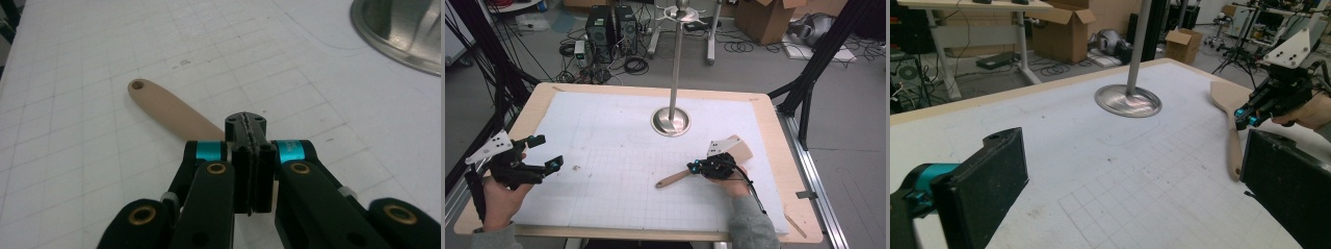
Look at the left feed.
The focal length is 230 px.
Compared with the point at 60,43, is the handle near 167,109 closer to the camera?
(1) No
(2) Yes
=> 2
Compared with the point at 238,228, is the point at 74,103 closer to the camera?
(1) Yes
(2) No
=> 2
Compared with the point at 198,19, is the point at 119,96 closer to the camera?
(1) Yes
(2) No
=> 1
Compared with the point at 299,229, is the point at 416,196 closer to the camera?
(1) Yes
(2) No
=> 2
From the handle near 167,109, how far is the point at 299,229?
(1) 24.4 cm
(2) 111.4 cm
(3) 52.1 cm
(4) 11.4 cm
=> 4
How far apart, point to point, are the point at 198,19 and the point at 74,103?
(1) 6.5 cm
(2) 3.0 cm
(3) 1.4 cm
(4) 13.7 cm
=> 4
